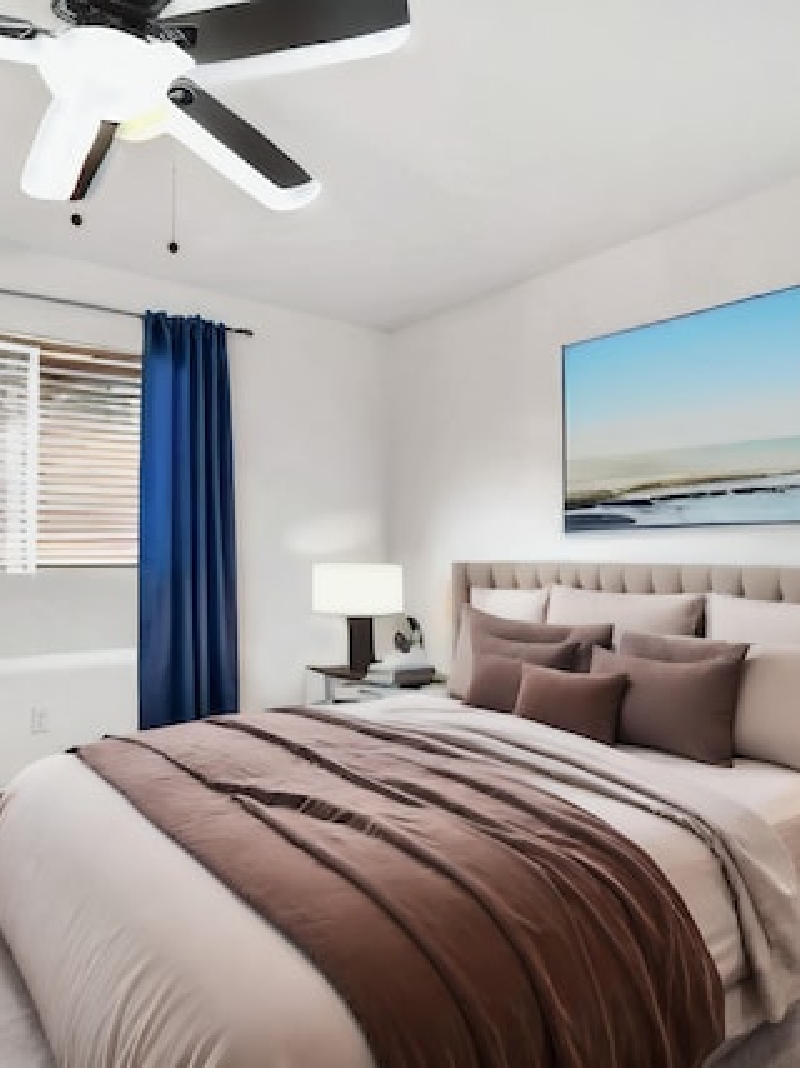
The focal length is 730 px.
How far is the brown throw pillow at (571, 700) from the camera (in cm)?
248.0
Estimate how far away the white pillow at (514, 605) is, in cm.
340.6
